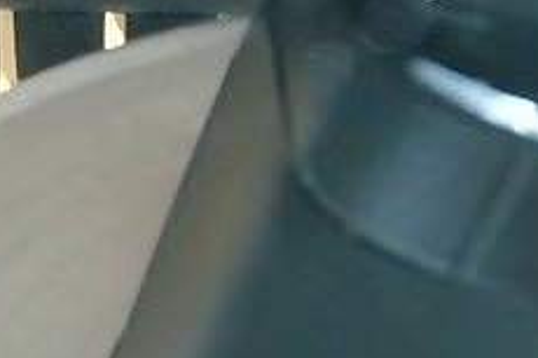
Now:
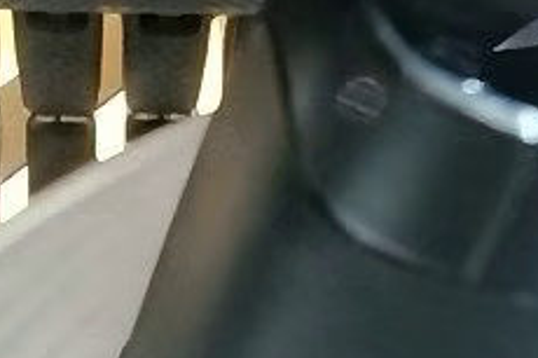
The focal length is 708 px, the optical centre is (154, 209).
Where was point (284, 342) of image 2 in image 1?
on the gripper
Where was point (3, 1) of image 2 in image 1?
on the gripper
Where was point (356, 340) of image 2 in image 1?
on the gripper
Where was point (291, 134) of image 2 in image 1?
on the gripper
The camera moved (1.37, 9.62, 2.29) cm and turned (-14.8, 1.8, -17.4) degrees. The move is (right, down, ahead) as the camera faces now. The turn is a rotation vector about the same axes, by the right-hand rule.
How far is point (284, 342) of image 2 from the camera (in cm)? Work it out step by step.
Match in image 1: it moves with the camera, so can't triangulate
Estimated depth ≈ 6.7 cm
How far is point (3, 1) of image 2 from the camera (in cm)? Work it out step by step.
Match in image 1: it moves with the camera, so can't triangulate
Estimated depth ≈ 7.6 cm
